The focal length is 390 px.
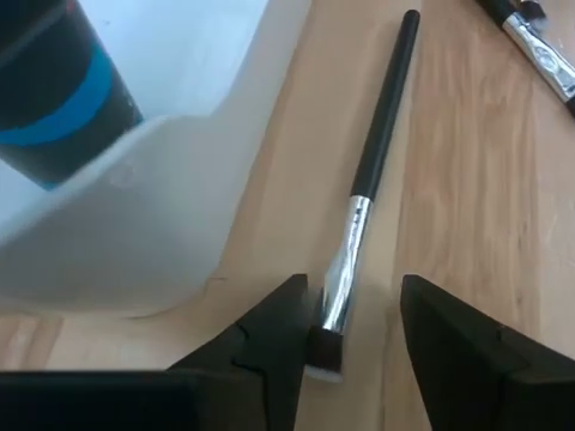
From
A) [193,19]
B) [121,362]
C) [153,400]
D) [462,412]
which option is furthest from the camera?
[193,19]

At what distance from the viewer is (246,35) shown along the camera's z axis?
13.9 cm

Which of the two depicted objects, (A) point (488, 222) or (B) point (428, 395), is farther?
(A) point (488, 222)

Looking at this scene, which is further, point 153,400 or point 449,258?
point 449,258

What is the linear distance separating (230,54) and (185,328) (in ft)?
0.299

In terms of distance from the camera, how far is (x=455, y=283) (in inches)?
4.45

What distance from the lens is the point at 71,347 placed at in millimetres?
107

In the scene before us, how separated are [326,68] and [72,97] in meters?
0.086

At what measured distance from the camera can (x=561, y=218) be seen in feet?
0.396

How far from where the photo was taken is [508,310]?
11.0 centimetres

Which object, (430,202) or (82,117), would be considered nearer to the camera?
(82,117)

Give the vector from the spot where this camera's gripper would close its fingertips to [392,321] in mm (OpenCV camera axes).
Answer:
(9, 11, 1)

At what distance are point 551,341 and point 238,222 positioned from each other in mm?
100

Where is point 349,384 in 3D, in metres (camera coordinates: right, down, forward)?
(0.017, 0.046, 0.103)

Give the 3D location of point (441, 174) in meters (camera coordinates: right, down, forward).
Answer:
(0.052, -0.014, 0.126)

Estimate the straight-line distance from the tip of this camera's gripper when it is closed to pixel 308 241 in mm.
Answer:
21

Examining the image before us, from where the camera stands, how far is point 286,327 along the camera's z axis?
75 mm

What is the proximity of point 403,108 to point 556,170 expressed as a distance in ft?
0.191

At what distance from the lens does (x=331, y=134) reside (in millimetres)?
130

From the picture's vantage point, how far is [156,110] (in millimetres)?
129

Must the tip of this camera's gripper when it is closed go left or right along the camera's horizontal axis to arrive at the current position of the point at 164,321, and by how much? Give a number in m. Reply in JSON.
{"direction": "left", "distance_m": 0.054}

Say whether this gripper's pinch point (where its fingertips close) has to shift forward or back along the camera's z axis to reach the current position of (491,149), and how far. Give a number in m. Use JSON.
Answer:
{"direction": "forward", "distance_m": 0.022}

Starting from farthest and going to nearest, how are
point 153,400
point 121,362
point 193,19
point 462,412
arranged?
point 193,19 → point 121,362 → point 462,412 → point 153,400

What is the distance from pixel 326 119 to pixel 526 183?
72mm

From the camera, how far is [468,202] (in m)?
0.122

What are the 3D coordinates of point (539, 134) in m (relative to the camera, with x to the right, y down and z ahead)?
(0.092, -0.030, 0.132)

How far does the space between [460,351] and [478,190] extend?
0.071 m
